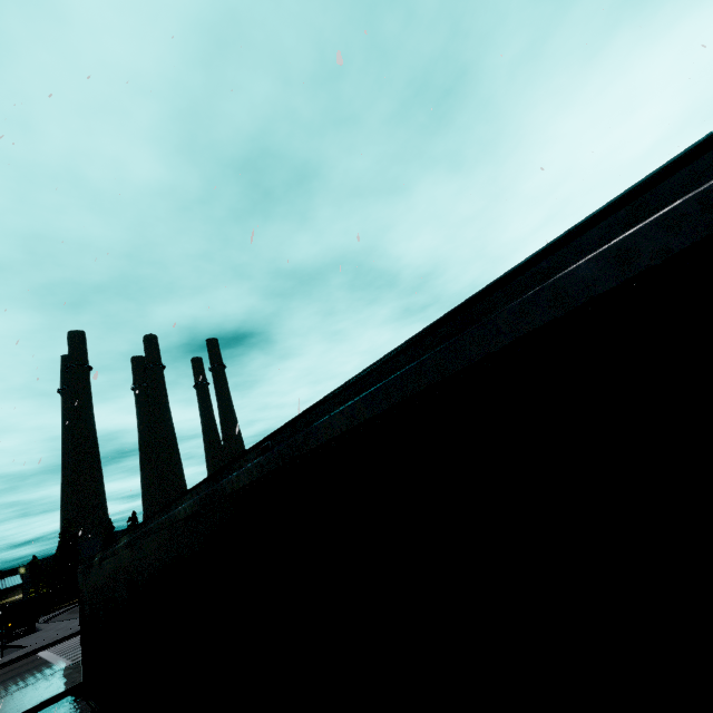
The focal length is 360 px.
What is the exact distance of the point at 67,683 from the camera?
13203mm

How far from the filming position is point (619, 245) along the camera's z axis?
3.29ft

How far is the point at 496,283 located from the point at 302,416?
1353mm

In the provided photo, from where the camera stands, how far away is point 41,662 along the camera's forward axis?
835 inches

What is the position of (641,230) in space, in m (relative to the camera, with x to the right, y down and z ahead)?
(0.77, -0.34, 0.97)

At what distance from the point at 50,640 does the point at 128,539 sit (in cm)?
3660

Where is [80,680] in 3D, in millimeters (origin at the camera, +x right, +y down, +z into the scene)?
(-10061, 11809, 13008)

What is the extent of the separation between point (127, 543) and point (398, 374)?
18.6ft

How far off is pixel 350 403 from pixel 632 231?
128cm

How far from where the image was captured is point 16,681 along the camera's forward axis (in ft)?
60.2

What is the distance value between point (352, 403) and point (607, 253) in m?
1.19

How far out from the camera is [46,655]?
23.1 metres

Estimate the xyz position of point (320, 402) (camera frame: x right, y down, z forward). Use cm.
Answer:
(-20, 26, 199)

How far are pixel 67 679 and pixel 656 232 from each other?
21.9m

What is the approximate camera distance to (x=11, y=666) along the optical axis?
23.5 m

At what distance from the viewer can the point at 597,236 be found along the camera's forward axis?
1.08 metres

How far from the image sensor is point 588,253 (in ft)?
3.61

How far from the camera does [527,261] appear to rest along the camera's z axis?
118 cm
